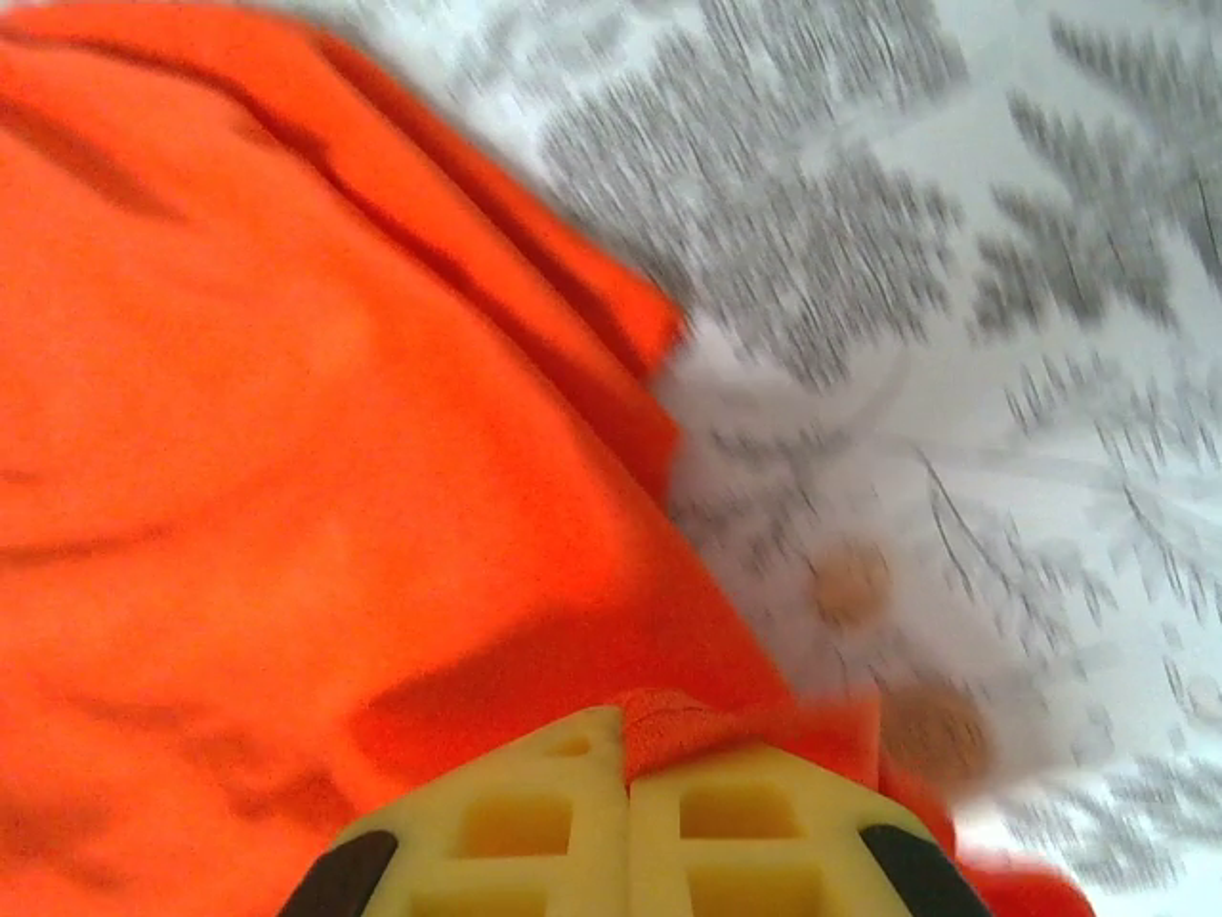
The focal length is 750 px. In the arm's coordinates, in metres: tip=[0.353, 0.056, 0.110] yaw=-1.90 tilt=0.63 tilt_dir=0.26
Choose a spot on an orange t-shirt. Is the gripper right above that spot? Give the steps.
Orange t-shirt: pixel (285, 478)
Where the gripper would land: (771, 627)
Offset right in the image ≈ -0.143 m
Offset up in the image ≈ 0.042 m
Image right, in the arm's axes = (cos(yaw), sin(yaw)) = (cos(-1.90), sin(-1.90)) = (-0.323, -0.946)
Image up, in the arm's axes = (-sin(yaw), cos(yaw)) = (0.946, -0.323)
Move = offset right × image right + offset up × image up = -0.143 × (-0.323, -0.946) + 0.042 × (0.946, -0.323) = (0.086, 0.122) m
Goal = tip + move = (0.353, 0.056) + (0.086, 0.122) = (0.439, 0.178) m
Distance to move = √(0.086² + 0.122²) = 0.149 m
Lined up (within 0.02 m)? 0.149 ≥ 0.02, so no
